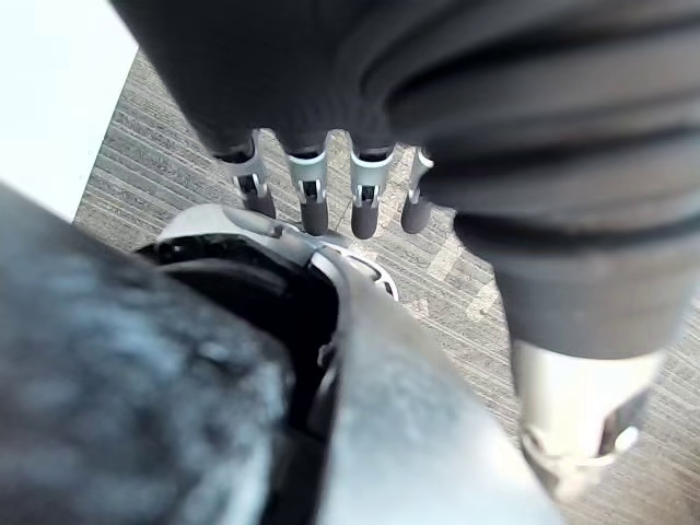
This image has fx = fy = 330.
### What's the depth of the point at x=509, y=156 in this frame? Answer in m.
0.06 m

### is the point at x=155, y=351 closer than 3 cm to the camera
no

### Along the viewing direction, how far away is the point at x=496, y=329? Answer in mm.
719 mm

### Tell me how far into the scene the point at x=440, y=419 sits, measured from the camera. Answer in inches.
2 in

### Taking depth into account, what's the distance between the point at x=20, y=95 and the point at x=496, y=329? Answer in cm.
85 cm

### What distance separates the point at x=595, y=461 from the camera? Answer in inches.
3 in

